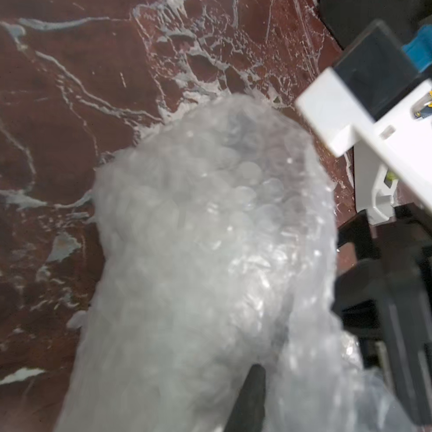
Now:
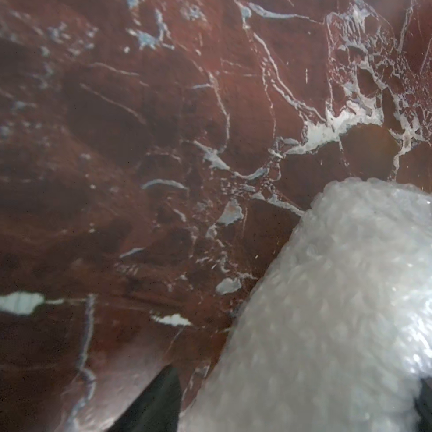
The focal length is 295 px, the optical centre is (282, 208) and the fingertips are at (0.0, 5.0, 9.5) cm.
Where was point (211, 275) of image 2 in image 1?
[56, 316]
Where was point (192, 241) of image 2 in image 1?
[19, 291]
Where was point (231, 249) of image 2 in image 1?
[75, 282]
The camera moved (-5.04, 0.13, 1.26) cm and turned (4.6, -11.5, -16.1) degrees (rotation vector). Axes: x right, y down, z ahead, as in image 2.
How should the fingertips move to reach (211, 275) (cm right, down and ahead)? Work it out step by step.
Match in image 1: (56, 316)
Lens distortion: small
With the camera's turn undone = (56, 316) rotated by (-4.6, 11.5, 16.1) degrees = (113, 275)
Disparity in x = 113 − 211 = -98 px
Pixels from centre = 113 − 282 = -169 px
Depth = (focal length × move right − pixels from centre × move ahead) ÷ disparity = (295 × (-5.04) − (-169) × 1.26) ÷ (-98) = (-1486.8 − (-212.94)) ÷ (-98) = -1273.86 ÷ (-98) = 13.0 cm
Right of the camera ≈ -3.2 cm
Down from the camera ≈ 2.8 cm
Offset = (right, down, depth) − fingertips = (-3.2, 2.8, 13.0) − (0.0, 5.0, 9.5) = (-3.2, -2.2, 3.5) cm
Between the fingers? no
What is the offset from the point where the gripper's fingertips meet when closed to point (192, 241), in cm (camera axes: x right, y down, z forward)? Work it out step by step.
Match in image 1: (19, 291)
Lens distortion: small
With the camera's turn undone = (19, 291) rotated by (-4.6, 11.5, 16.1) degrees = (94, 243)
Disparity in x = 94 − 192 = -98 px
Pixels from centre = 94 − 282 = -188 px
Depth = (focal length × move right − pixels from centre × move ahead) ÷ disparity = (295 × (-5.04) − (-188) × 1.26) ÷ (-98) = (-1486.8 − (-236.88)) ÷ (-98) = -1249.92 ÷ (-98) = 12.8 cm
Right of the camera = (x − centre x) × depth ÷ focal length = (192 − 282) × 12.8 ÷ 295 = -3.9 cm
Down from the camera = (y − centre y) × depth ÷ focal length = (241 − 208) × 12.8 ÷ 295 = 1.4 cm
Offset = (right, down, depth) − fingertips = (-3.9, 1.4, 12.8) − (0.0, 5.0, 9.5) = (-3.9, -3.6, 3.3) cm
Between the fingers? no
